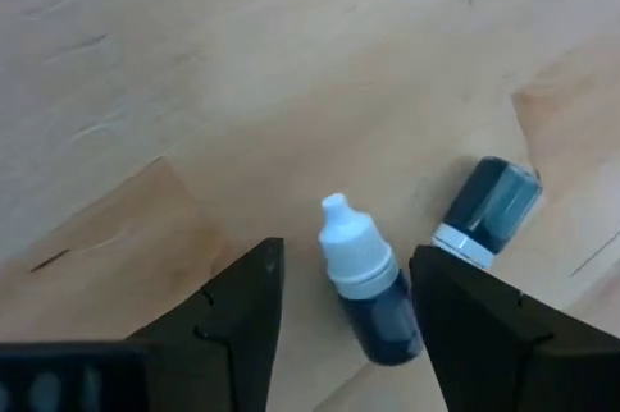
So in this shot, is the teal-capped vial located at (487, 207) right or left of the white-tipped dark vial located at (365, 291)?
right

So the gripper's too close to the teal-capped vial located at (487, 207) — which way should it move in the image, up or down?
down

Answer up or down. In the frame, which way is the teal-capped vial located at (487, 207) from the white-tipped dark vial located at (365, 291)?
up

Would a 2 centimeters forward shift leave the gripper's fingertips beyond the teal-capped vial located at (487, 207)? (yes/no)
Yes.

